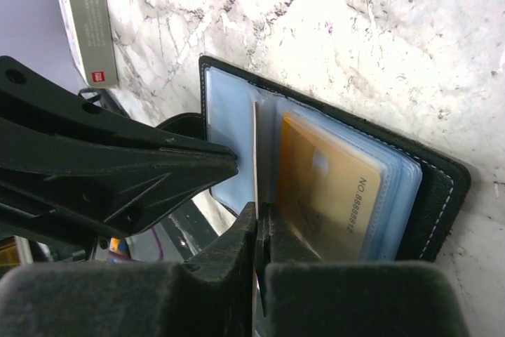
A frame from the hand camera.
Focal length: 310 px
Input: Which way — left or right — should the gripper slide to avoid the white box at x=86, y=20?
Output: right
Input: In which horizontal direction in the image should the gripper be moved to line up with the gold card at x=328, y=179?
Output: right
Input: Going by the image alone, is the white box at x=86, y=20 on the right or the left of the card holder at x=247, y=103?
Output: left
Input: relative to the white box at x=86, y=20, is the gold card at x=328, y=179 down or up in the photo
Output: down
